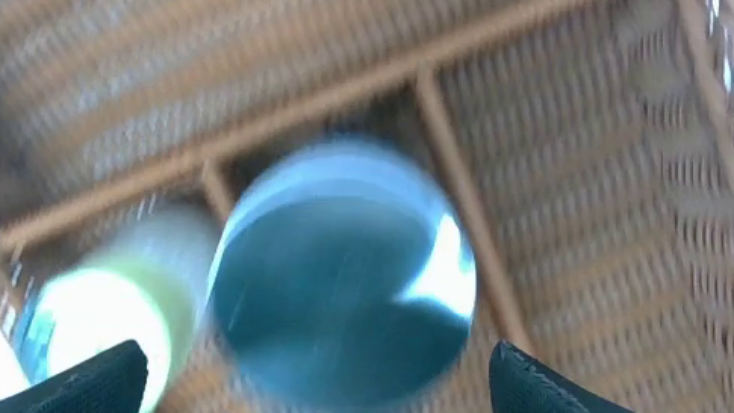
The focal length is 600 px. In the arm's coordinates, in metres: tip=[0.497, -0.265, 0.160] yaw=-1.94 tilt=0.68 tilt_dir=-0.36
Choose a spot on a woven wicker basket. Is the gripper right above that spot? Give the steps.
Woven wicker basket: at (67, 71)
Where the gripper would land: (329, 261)
Offset right in the image ≈ -0.114 m
Offset up in the image ≈ 0.084 m
Image right, in the arm's axes = (cos(yaw), sin(yaw)) = (cos(-1.94), sin(-1.94)) = (-0.361, -0.933)
Image up, in the arm's axes = (-sin(yaw), cos(yaw)) = (0.933, -0.361)
Move = offset right × image right + offset up × image up = -0.114 × (-0.361, -0.933) + 0.084 × (0.933, -0.361) = (0.120, 0.076) m
New position = tip + move = (0.497, -0.265) + (0.120, 0.076) = (0.617, -0.189) m
Length of the move = √(0.120² + 0.076²) = 0.142 m
Lined up (within 0.02 m)? 0.142 ≥ 0.02, so no
